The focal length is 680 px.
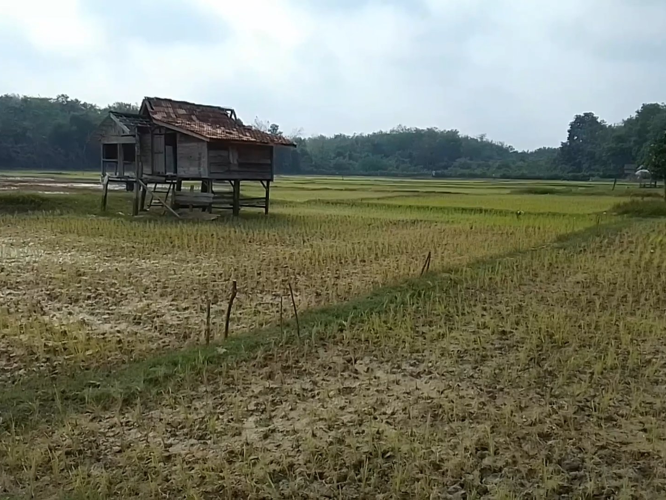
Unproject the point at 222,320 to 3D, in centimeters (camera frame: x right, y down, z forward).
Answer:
(-119, 75, 729)

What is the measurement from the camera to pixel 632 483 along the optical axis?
372 centimetres

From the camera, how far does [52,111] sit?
62810mm

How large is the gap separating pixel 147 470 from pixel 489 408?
2392mm

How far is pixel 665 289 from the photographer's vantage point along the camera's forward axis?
29.7 feet

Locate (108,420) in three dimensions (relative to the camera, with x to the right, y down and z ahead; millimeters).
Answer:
(-1498, 1136, 4533)

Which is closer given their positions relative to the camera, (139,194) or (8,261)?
(8,261)

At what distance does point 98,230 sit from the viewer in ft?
50.5

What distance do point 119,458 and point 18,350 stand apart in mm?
2615

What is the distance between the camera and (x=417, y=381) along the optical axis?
17.8 feet

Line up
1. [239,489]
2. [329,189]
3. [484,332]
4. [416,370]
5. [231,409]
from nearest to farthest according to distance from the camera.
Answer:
[239,489], [231,409], [416,370], [484,332], [329,189]

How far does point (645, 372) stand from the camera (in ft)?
18.6

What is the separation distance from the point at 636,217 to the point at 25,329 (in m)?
18.1

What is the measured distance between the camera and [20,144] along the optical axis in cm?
5359

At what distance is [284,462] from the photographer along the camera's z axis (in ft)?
12.8

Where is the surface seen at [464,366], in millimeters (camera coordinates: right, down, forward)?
(1129, 1006, 5828)

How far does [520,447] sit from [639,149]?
5571cm

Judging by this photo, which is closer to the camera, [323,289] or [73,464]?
[73,464]

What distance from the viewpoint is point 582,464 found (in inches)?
156

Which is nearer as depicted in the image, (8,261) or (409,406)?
(409,406)

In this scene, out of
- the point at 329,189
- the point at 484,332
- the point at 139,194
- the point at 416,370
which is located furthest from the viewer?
the point at 329,189

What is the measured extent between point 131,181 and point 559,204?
48.5ft

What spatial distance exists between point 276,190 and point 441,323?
89.3ft
